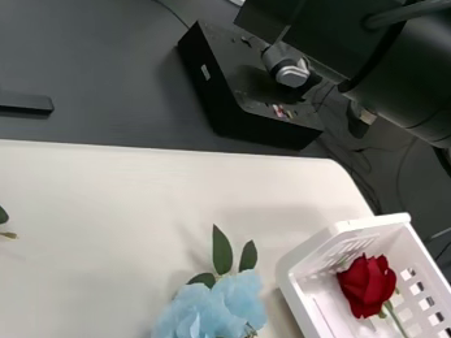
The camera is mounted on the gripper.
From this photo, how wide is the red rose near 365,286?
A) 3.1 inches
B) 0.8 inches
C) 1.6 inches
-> A) 3.1 inches
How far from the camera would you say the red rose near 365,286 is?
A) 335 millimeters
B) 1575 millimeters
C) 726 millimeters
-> C) 726 millimeters
